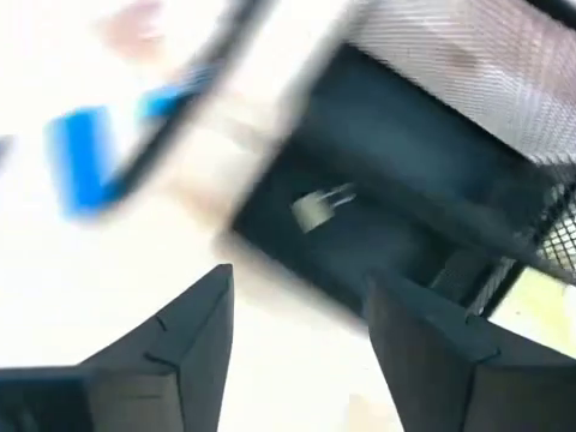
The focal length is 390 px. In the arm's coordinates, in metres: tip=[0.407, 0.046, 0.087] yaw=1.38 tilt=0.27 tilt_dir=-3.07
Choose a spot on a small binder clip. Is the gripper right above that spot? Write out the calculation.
Small binder clip: pixel (313, 208)
Spot straight below the gripper: (303, 234)
Error right in the picture ≈ 0.005 m
Error up in the picture ≈ 0.013 m
Picture right, in the arm's axes = (cos(yaw), sin(yaw)) = (cos(1.38), sin(1.38)) = (0.190, 0.982)
Picture up, in the arm's axes = (-sin(yaw), cos(yaw)) = (-0.982, 0.190)
Move = error right * picture right + error up * picture up = 0.005 * (0.190, 0.982) + 0.013 * (-0.982, 0.190) = (-0.012, 0.007) m
New position = tip + move = (0.407, 0.046) + (-0.012, 0.007) = (0.395, 0.053) m
Length of the move = sqrt((-0.012)^2 + 0.007^2) = 0.014 m
Lined up (within 0.02 m)? 0.014 < 0.02, so yes
